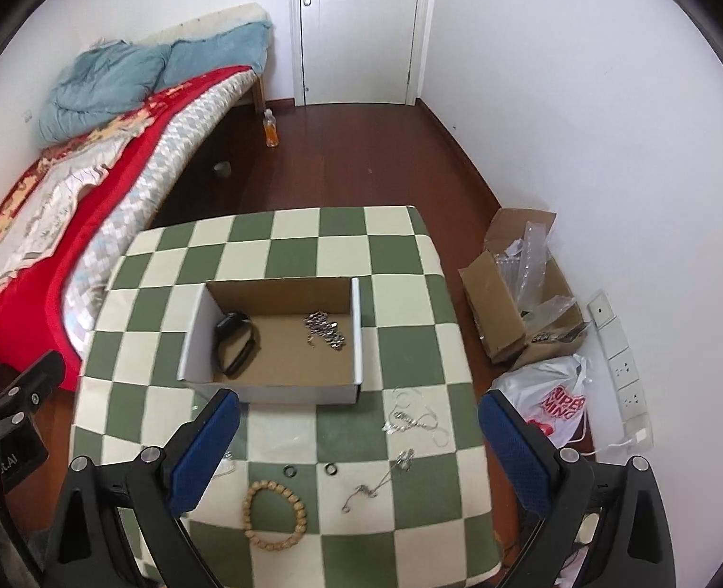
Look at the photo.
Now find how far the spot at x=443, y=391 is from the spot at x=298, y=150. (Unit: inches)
60.7
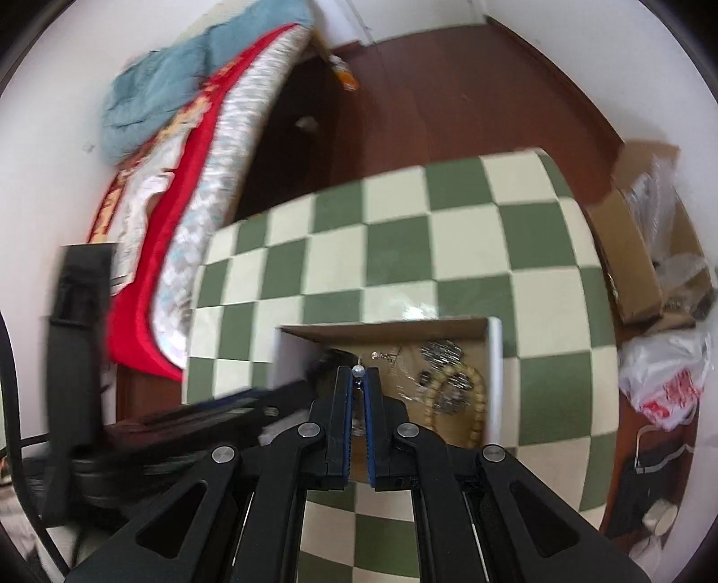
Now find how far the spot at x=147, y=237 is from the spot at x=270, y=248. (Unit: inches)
15.3
